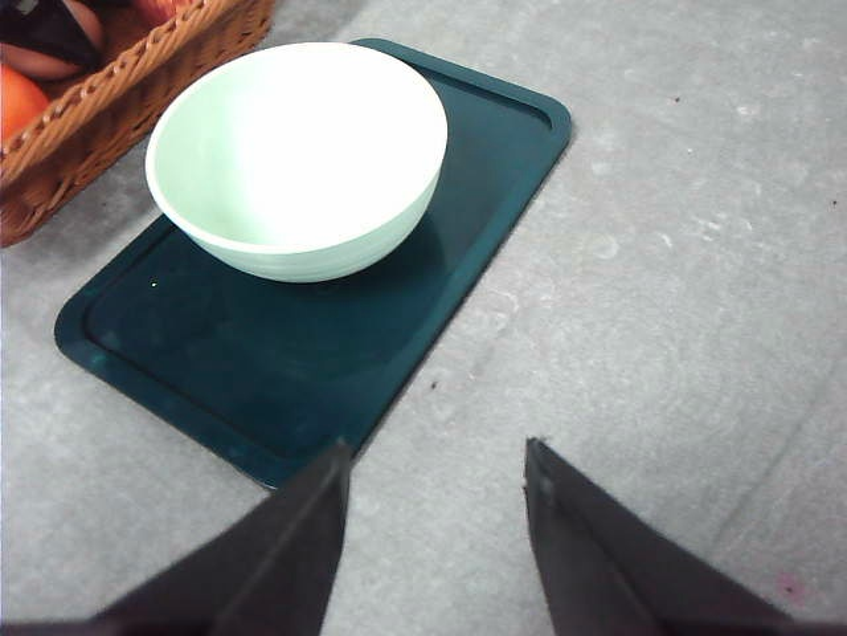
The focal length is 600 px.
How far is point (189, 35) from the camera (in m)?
0.315
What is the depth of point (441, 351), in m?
0.280
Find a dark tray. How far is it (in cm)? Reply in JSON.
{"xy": [437, 278], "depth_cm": 29.7}
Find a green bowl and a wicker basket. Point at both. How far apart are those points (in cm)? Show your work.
Green bowl: at (298, 159), depth ≈ 31.8 cm
Wicker basket: at (121, 93), depth ≈ 30.0 cm
Gap in the image plane ≈ 8.9 cm
Depth gap = 31.8 - 30.0 = 1.8 cm
Distance = sqrt(gap in the image plane^2 + depth gap^2) = sqrt(8.9^2 + 1.8^2) = 9.1 cm
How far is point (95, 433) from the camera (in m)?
0.263
